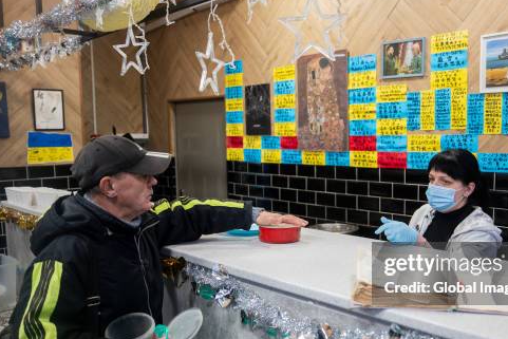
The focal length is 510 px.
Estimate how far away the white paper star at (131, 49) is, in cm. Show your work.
Endpoints: (137, 24), (137, 73)
Real size ≈ 25.2 cm
Size in pixels = 73 − 24 = 49 px
Depth = focal length × real size / size in pixels = 510 × 25.2 / 49 = 262.3 cm
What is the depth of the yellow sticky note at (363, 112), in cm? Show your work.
Endpoints: (348, 112), (375, 110)
Real size ≈ 21.5 cm
Size in pixels = √((375 − 348)² + (112 − 110)²) = 27 px
Depth = focal length × real size / size in pixels = 510 × 21.5 / 27 = 406.1 cm
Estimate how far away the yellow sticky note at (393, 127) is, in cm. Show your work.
Endpoints: (376, 127), (406, 126)
Real size ≈ 22.1 cm
Size in pixels = √((406 − 376)² + (127 − 126)²) = 30 px
Depth = focal length × real size / size in pixels = 510 × 22.1 / 30 = 375.7 cm
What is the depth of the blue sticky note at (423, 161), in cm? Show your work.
Endpoints: (407, 153), (436, 153)
Real size ≈ 20.1 cm
Size in pixels = 436 − 407 = 29 px
Depth = focal length × real size / size in pixels = 510 × 20.1 / 29 = 353.5 cm
